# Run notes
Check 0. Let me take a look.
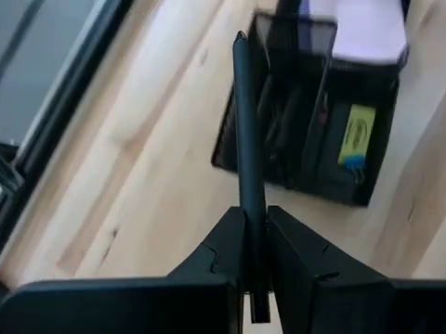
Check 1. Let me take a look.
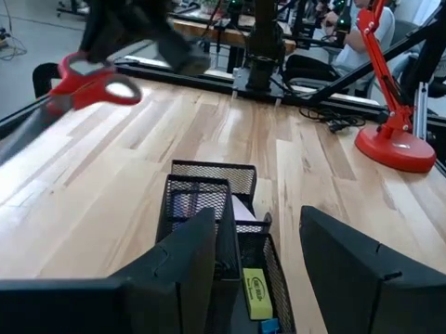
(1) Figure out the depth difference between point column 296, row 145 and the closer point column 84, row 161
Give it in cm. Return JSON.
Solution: {"estimate_cm": 13.2}
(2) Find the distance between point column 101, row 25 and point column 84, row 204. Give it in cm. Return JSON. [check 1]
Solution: {"estimate_cm": 19.7}
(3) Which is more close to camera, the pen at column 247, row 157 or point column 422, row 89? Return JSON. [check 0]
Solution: {"estimate": "pen at column 247, row 157"}
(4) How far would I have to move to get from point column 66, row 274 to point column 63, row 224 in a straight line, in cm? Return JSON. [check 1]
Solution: {"estimate_cm": 6.8}
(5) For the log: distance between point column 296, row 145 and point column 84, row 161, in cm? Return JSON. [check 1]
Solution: {"estimate_cm": 36.0}
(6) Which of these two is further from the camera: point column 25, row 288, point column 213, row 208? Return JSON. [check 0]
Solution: {"estimate": "point column 213, row 208"}
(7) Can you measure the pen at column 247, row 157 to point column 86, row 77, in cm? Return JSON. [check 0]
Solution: {"estimate_cm": 29.7}
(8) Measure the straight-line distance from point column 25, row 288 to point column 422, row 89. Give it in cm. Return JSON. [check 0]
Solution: {"estimate_cm": 29.8}
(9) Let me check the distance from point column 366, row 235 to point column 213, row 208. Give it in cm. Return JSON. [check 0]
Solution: {"estimate_cm": 13.5}
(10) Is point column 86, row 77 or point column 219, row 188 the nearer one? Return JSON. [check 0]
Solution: {"estimate": "point column 219, row 188"}
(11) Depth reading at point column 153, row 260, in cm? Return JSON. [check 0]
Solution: {"estimate_cm": 29.3}
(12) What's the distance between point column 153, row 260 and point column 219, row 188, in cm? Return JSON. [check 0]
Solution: {"estimate_cm": 9.5}
